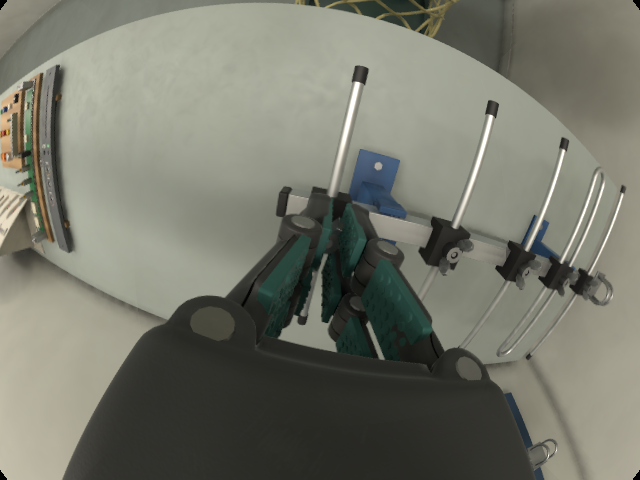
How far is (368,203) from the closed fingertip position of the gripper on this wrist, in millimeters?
106

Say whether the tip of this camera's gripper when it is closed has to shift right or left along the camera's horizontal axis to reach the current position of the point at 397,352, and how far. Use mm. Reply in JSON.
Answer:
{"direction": "right", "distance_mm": 19}

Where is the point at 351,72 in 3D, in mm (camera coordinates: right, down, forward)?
(36, -189, 221)

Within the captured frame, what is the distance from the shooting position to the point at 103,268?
369 mm

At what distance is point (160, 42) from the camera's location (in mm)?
191

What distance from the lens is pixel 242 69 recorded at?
0.22 m

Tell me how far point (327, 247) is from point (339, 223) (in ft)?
0.07

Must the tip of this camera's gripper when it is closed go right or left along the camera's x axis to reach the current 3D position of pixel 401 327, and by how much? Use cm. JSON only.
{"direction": "right", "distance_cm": 2.0}

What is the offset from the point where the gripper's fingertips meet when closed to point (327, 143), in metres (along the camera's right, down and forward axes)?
(0.005, -0.118, 0.131)

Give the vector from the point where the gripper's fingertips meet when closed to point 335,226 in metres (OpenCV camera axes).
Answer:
(0.005, -0.013, -0.002)

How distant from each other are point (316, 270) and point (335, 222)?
29mm

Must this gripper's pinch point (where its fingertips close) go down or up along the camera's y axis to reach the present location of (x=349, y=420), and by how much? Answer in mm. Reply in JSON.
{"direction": "down", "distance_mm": 19}

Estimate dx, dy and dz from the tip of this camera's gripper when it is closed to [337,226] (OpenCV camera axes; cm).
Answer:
(0.5, -1.3, -0.6)

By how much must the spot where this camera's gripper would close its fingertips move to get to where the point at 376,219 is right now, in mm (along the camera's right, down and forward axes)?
(41, -22, 55)

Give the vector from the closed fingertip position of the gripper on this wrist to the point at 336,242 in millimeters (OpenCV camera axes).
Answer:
(6, -5, 8)

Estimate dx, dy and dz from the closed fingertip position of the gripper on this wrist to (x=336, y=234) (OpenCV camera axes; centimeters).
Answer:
(0.5, -0.9, -0.3)

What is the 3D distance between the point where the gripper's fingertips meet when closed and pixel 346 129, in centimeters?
8.2

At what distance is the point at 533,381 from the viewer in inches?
16.17

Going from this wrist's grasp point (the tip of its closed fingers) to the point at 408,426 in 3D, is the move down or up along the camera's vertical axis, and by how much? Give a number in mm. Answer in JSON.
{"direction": "down", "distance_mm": 23}
